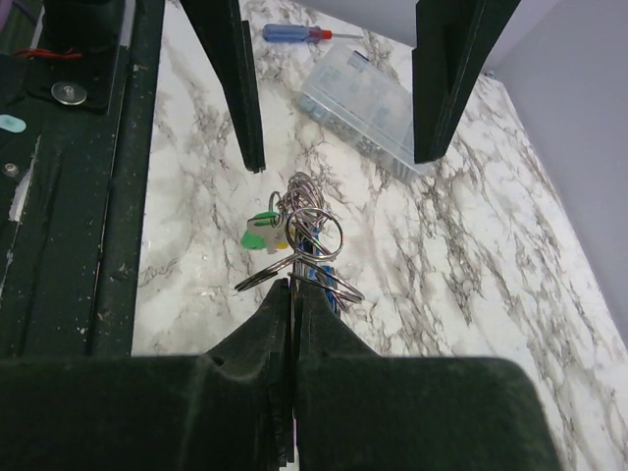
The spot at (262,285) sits 0.381 meters from the camera.
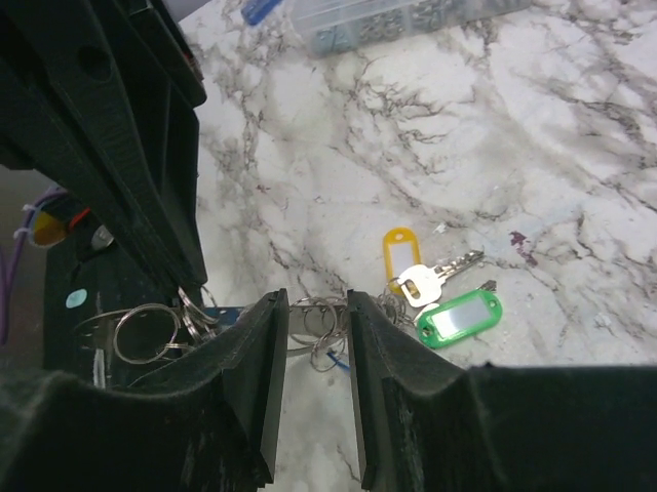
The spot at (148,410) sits 0.043 meters from the camera.
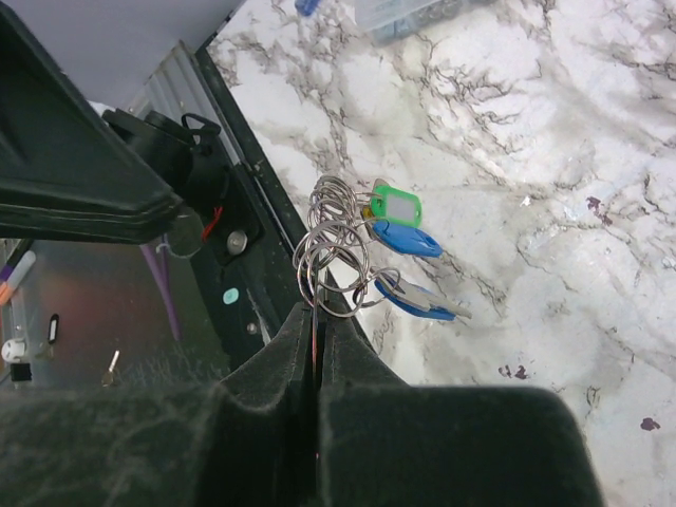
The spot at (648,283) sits 0.274 meters from the camera.
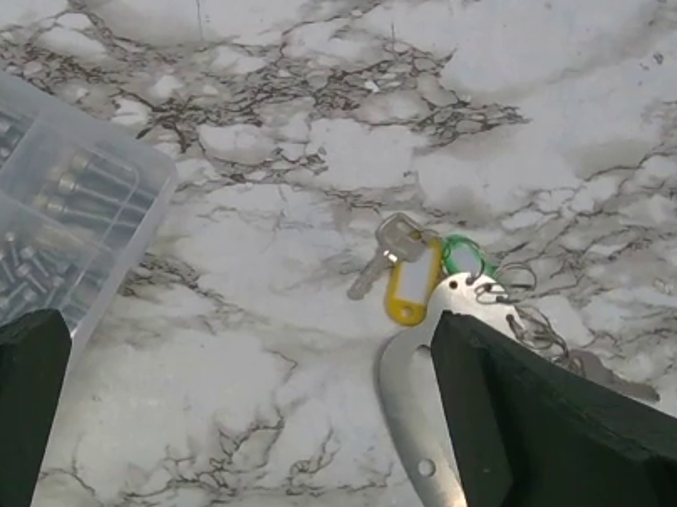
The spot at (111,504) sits 0.280 meters from the camera.
